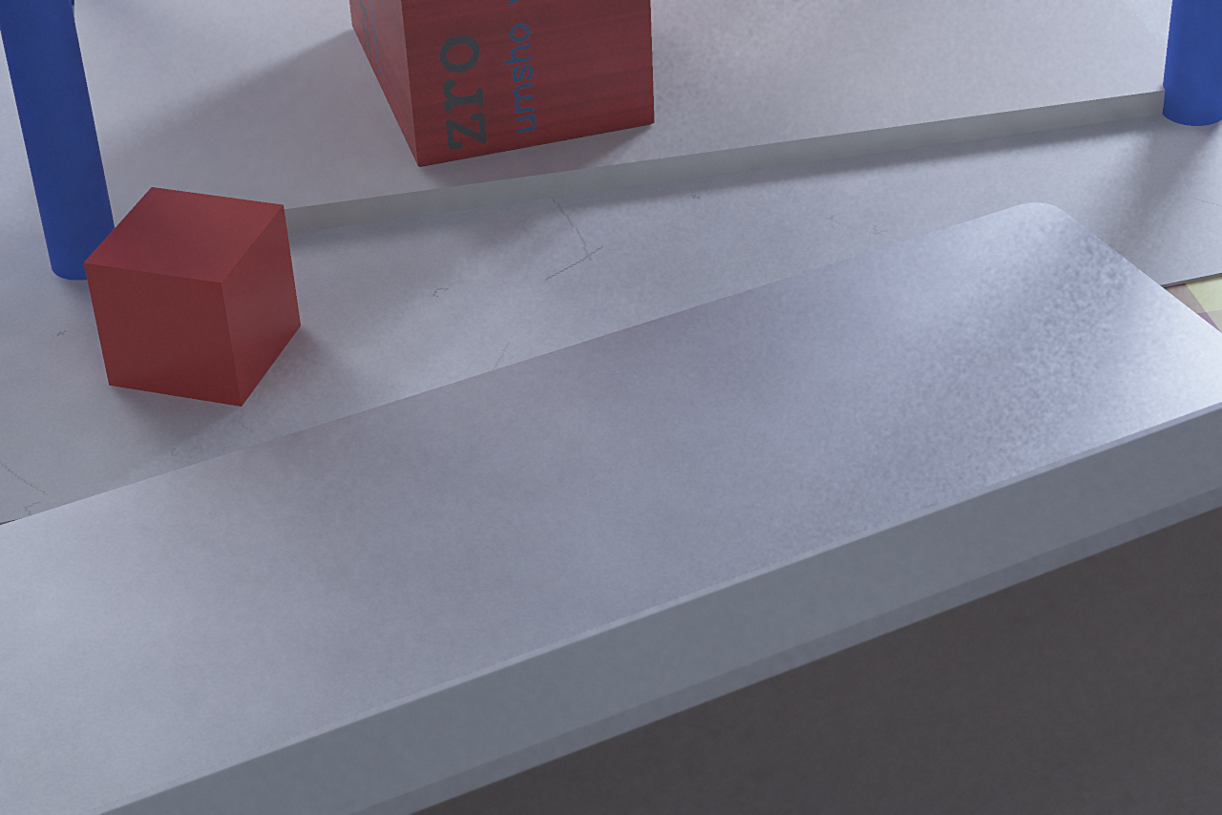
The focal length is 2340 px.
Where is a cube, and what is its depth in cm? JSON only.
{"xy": [194, 295], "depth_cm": 53.5}
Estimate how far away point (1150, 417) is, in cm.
51.4
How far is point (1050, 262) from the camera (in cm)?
56.5
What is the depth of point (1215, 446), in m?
0.17
